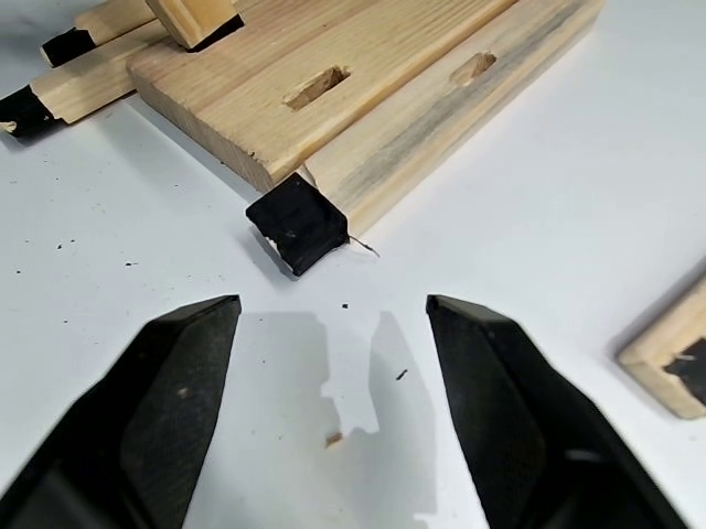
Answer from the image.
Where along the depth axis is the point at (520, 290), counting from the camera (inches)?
4.8in.
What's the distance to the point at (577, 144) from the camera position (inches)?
6.0in.
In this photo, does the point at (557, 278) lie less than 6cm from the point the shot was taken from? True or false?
False.
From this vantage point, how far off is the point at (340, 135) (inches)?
5.6in.
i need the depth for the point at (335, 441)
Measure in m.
0.104m.
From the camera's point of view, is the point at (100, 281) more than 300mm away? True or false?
False.
